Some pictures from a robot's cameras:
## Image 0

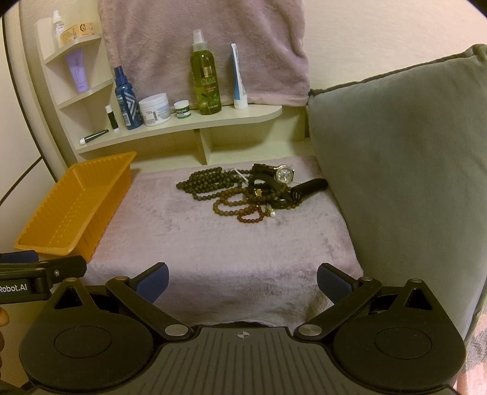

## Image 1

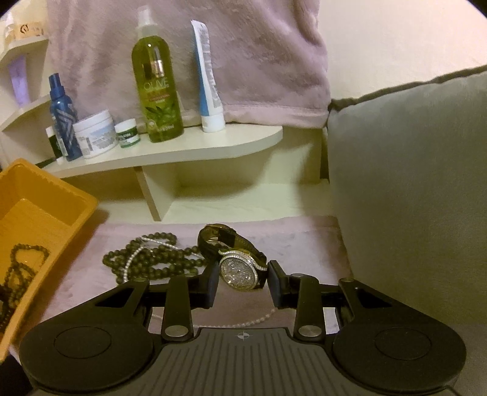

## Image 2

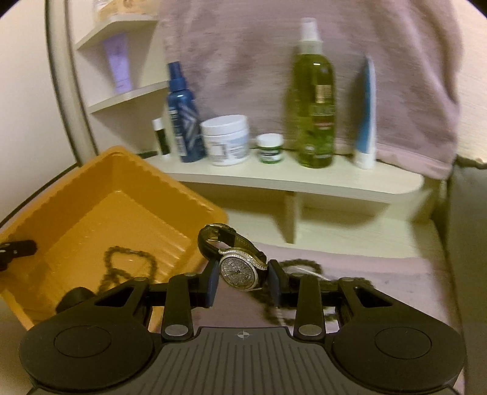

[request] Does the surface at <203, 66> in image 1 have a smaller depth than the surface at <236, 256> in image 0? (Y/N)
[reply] Y.
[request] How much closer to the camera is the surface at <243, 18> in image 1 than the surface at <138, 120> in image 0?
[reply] 253 millimeters.
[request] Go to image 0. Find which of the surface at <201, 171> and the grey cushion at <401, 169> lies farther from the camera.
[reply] The surface at <201, 171>.
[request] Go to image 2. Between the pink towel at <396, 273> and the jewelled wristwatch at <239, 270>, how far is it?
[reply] 223 millimeters.
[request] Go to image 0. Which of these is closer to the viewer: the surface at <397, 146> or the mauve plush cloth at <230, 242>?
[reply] The surface at <397, 146>.
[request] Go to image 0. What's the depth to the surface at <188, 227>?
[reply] 338 millimeters.
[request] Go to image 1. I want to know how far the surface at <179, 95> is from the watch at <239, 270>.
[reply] 245 millimeters.
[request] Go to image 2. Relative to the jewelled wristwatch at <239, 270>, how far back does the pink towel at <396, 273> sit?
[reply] 101 millimeters.
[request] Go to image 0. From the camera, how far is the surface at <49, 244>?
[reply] 339 millimeters.
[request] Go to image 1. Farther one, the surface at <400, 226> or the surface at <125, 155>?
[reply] The surface at <125, 155>.
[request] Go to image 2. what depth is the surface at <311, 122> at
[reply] 228 millimeters.
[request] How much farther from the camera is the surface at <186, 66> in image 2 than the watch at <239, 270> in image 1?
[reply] 166 millimeters.
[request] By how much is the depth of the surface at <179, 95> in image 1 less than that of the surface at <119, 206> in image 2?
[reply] 52 millimeters.
